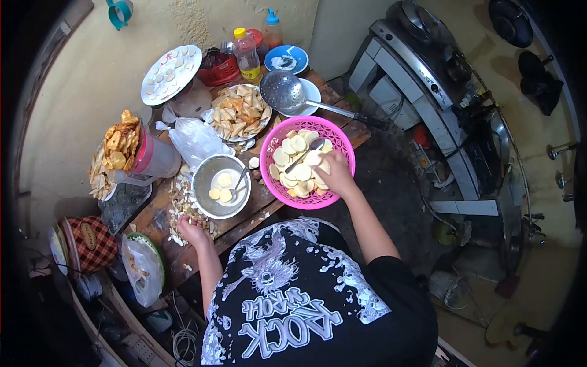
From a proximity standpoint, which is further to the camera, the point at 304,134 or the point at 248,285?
the point at 304,134

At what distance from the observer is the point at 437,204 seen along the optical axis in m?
1.387

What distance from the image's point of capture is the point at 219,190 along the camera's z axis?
549 millimetres

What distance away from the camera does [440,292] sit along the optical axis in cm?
118.5

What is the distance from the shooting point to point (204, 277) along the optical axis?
0.373m

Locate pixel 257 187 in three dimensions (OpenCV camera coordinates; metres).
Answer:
(-0.137, 0.010, 0.576)

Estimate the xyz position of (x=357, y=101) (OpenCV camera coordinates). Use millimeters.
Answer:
(385, -574, 1167)

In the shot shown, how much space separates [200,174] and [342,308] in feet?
1.631

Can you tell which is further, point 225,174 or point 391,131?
point 391,131

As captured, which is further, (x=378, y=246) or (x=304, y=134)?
(x=304, y=134)

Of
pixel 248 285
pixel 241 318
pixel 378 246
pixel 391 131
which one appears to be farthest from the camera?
pixel 391 131

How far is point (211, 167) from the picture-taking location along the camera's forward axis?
0.526 meters

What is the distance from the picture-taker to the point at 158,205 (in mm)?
556

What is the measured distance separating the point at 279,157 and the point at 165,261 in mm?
579

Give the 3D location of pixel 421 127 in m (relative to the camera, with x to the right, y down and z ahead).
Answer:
(0.973, -0.458, 1.242)

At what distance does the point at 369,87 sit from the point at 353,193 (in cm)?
149.0

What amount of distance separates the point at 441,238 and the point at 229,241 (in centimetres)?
177.6

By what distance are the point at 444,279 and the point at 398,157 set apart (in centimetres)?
133.6

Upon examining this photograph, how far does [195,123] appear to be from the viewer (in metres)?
0.508

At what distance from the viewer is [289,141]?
1.882ft

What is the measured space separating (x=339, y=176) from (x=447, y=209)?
1.452m

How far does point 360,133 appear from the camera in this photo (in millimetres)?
621

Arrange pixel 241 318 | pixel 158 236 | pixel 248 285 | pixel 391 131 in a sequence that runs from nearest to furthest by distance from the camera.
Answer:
pixel 241 318 → pixel 248 285 → pixel 158 236 → pixel 391 131
